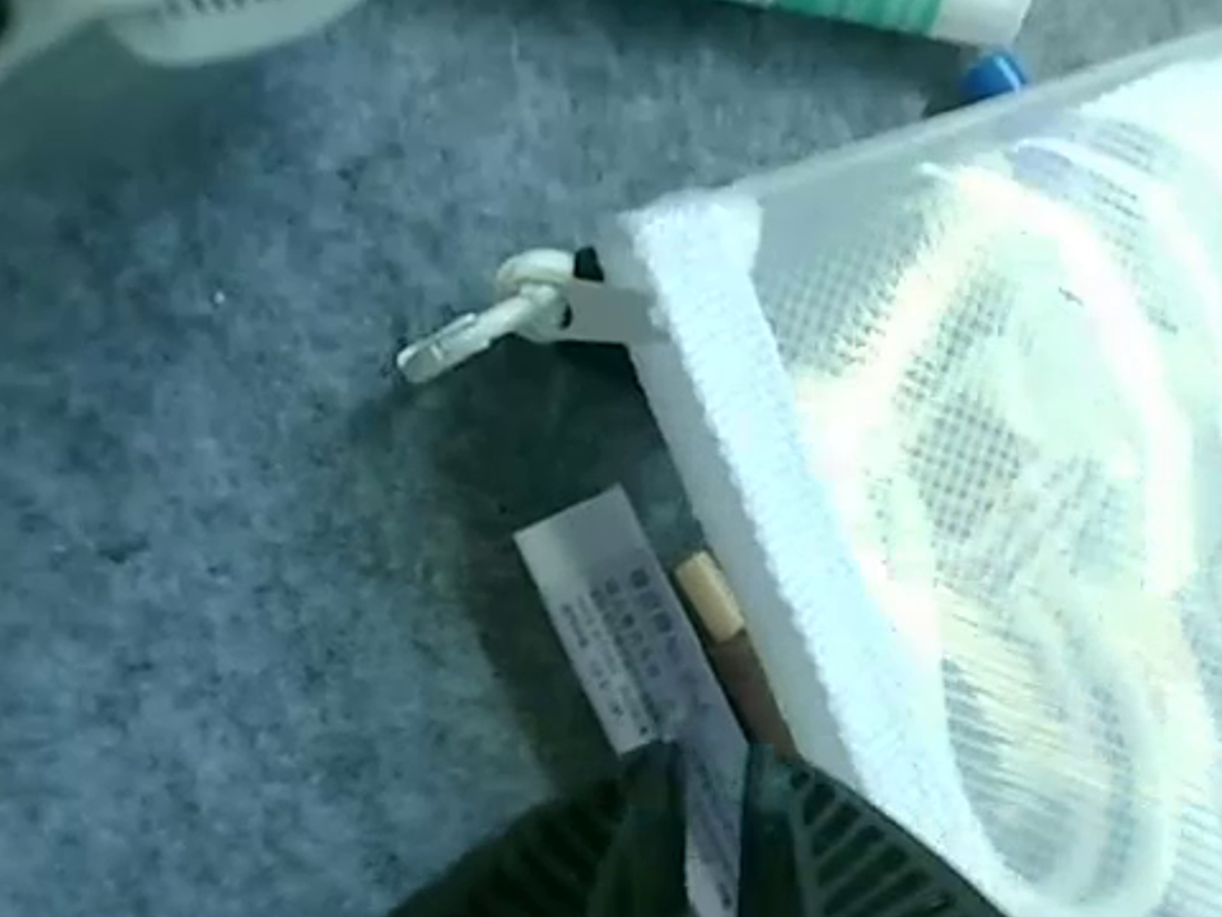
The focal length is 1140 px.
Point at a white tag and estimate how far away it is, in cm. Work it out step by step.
Location: (622, 625)
Edges: (611, 746), (721, 693)
Apparent size = √((721 − 611)² + (746 − 693)²) = 122 px
Physical size ≈ 1.6 cm
Depth = focal length × physical size / apparent size = 1140 × 1.6 / 122 = 15.0 cm
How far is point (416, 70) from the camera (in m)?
0.157
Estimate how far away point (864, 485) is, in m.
0.154
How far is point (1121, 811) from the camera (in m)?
0.162
